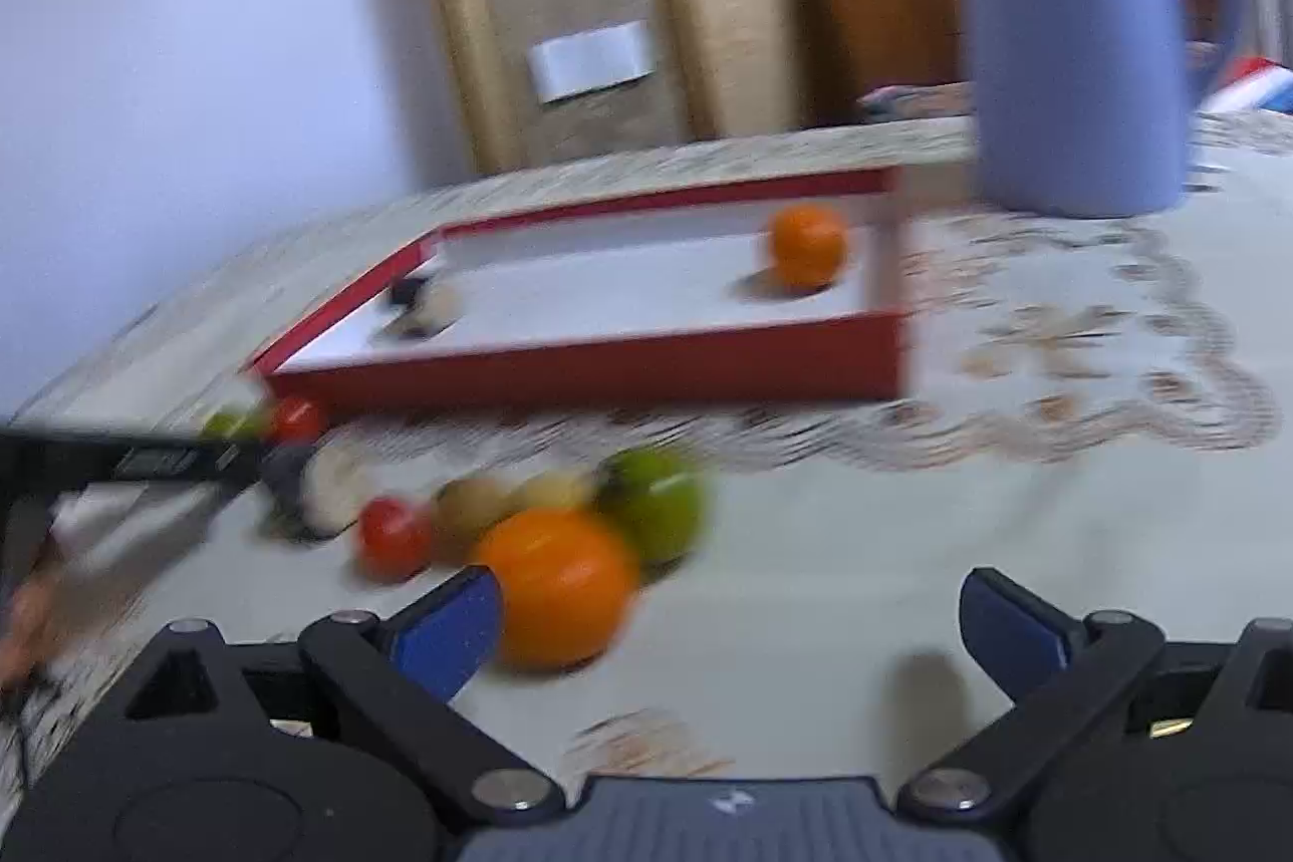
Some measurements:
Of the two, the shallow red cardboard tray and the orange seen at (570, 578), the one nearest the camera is the orange.
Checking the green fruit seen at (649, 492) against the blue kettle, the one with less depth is the green fruit.
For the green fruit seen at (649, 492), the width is 0.027 m.
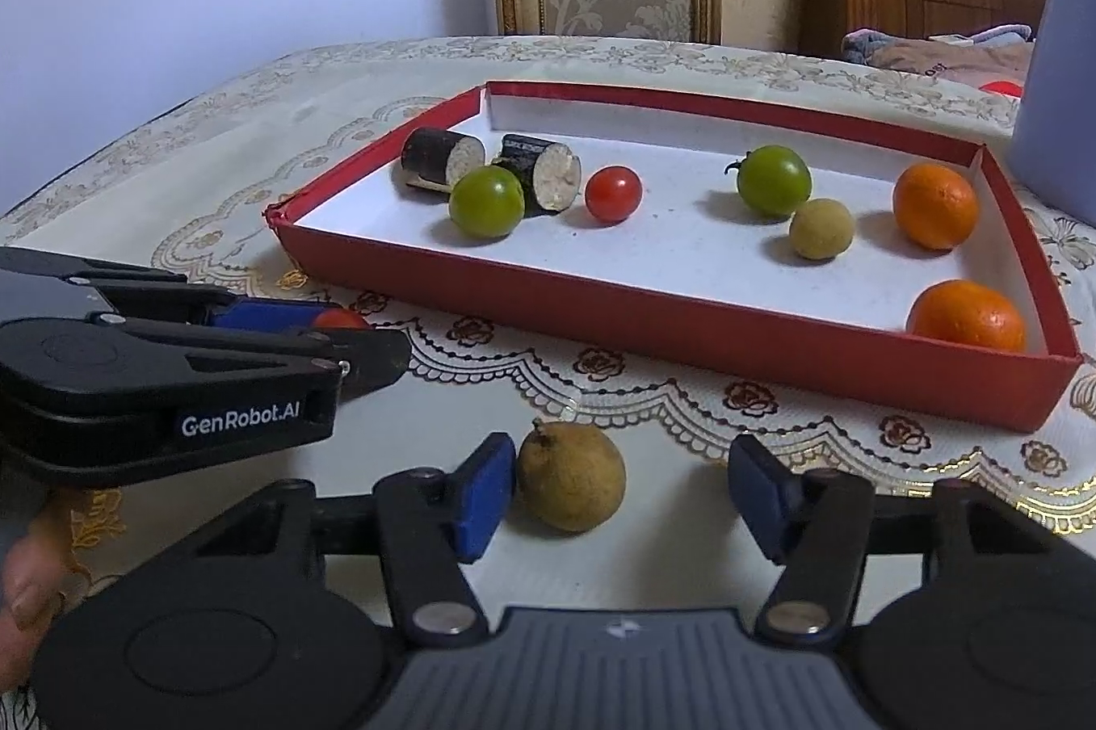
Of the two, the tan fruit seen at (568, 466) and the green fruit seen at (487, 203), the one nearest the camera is the tan fruit.
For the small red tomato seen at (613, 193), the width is 0.028 m.
